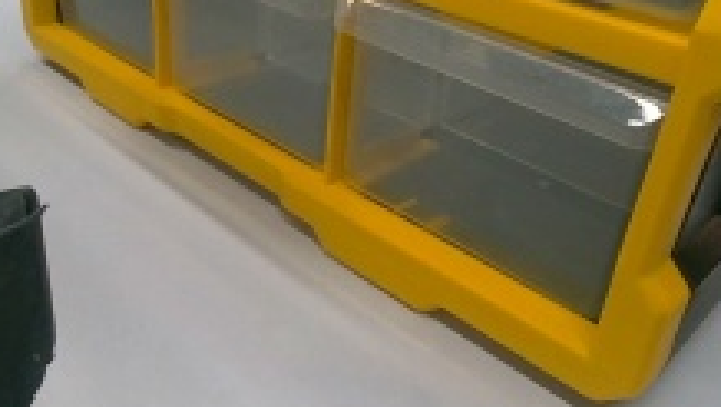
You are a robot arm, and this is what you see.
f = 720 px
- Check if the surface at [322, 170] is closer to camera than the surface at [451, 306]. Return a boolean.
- false
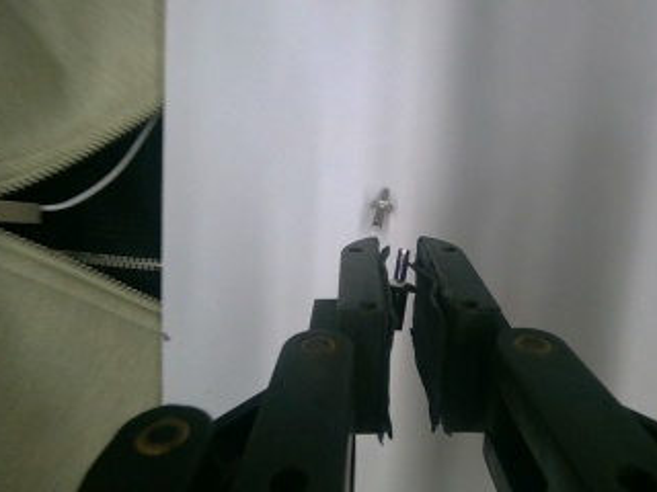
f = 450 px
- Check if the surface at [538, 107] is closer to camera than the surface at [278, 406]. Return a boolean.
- false
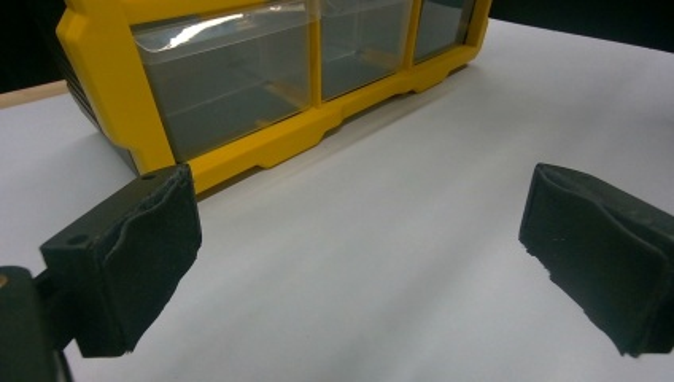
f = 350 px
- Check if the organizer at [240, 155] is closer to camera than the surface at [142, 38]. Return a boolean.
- false
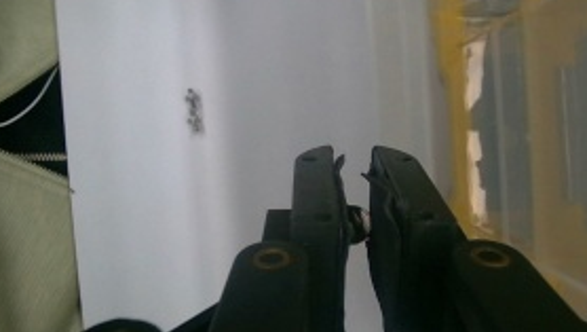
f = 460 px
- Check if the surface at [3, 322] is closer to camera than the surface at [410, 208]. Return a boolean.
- false
